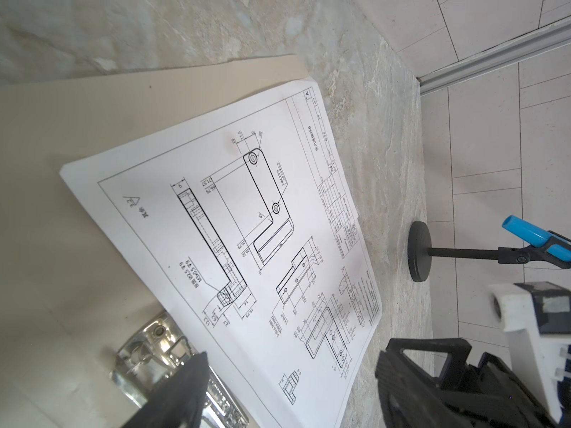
With x increasing to the right across the image, is the x-coordinate of the files @ (x=259, y=222) greater than that of the clip @ (x=155, y=352)?
Answer: Yes.
Sliding the clip @ (x=155, y=352) straight sideways in the image until it meets the files @ (x=259, y=222), which direction would it travel: left or right?
Answer: Right.
Which of the files @ (x=259, y=222) or the clip @ (x=155, y=352) sits with a smaller gap to the image's upper border?
Answer: The files.
